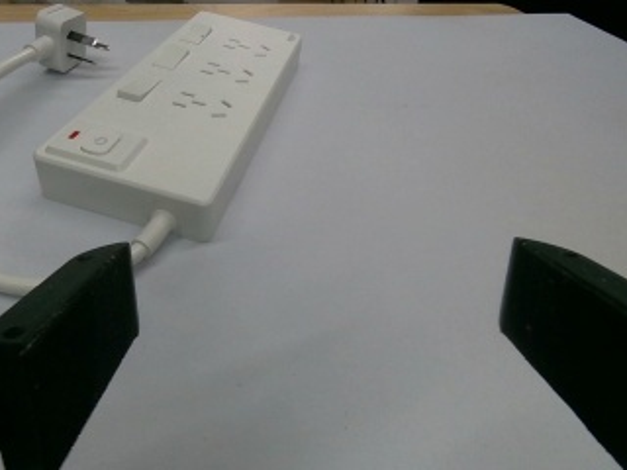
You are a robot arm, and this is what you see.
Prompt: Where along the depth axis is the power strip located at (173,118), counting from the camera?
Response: Approximately 22.1 cm

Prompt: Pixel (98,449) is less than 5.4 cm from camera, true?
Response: No

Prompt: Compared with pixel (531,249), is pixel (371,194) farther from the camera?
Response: Yes

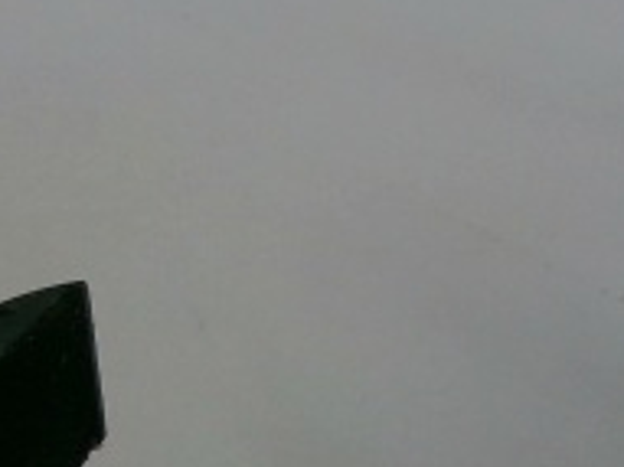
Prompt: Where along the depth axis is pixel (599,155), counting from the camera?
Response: Approximately 24.2 cm

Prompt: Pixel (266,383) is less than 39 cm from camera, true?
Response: Yes

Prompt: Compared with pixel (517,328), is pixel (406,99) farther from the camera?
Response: Yes

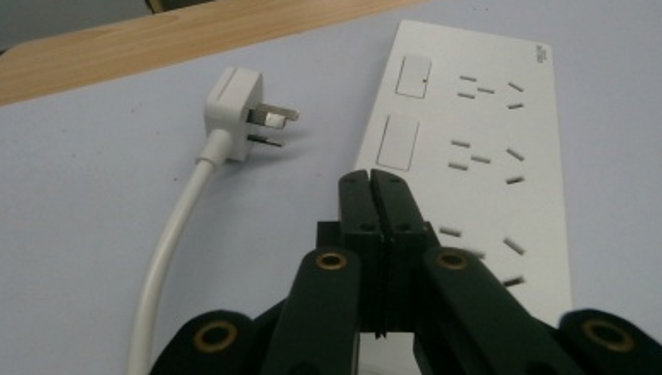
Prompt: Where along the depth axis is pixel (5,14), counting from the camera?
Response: Approximately 102.7 cm

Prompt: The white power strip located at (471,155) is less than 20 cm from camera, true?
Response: Yes

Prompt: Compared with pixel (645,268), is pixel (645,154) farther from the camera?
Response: Yes

